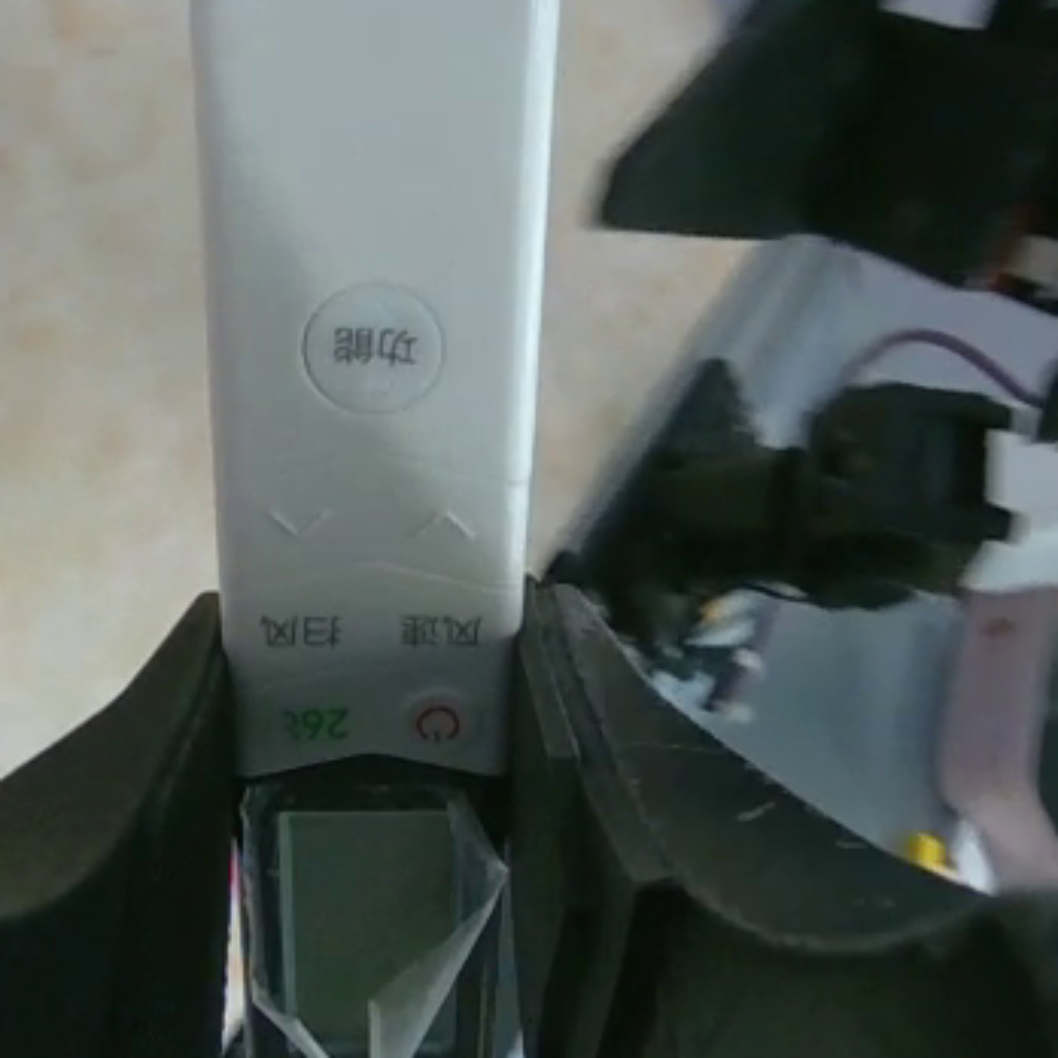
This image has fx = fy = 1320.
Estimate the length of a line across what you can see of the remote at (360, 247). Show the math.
Physical span ≈ 2.9 cm
Opposite edges: (208, 247), (542, 247)
Span in pixels = 542 − 208 = 334 px
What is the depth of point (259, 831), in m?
0.128
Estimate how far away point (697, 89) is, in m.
0.248
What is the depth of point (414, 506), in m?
0.123
